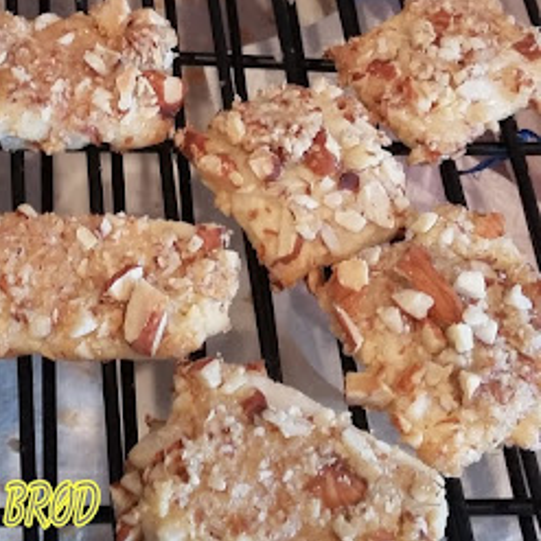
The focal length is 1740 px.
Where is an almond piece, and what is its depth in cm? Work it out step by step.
Location: (430, 285)
Edge pixels: (406, 246), (456, 323)
Size in the image = √((456 - 406)² + (323 - 246)²) = 92 px
Physical size ≈ 1.7 cm
Distance = focal length × physical size / size in the image = 1740 × 1.7 / 92 = 32.2 cm
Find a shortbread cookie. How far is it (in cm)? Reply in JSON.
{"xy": [288, 509], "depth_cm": 28.9}
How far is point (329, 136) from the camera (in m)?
0.33
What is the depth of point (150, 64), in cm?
33.6
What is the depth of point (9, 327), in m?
0.31
